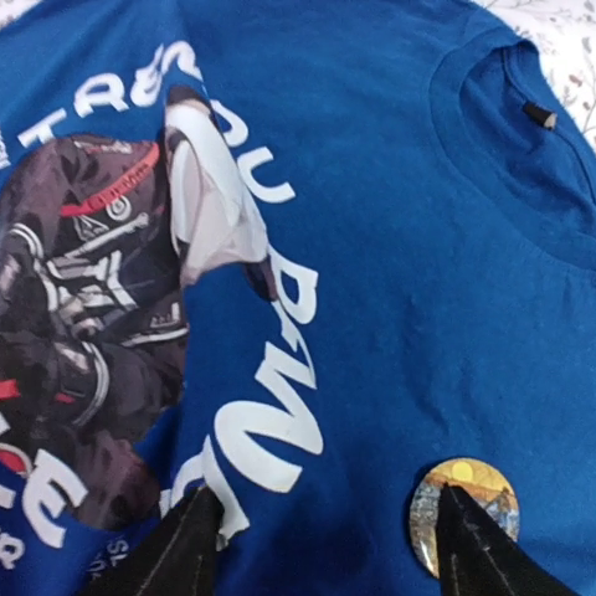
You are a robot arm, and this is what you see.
Turning the photo 90 degrees so its right edge becomes the bottom, would the round badge at (476, 477) be above or below the gripper?
Below.

If a tag for the gripper must sit beside it facing the round badge at (476, 477), should it go on the gripper's left or right side?
Right.

To move the T-shirt at (446, 292) farther from the frame's centre, would a right or left pan of the camera help?
Left.

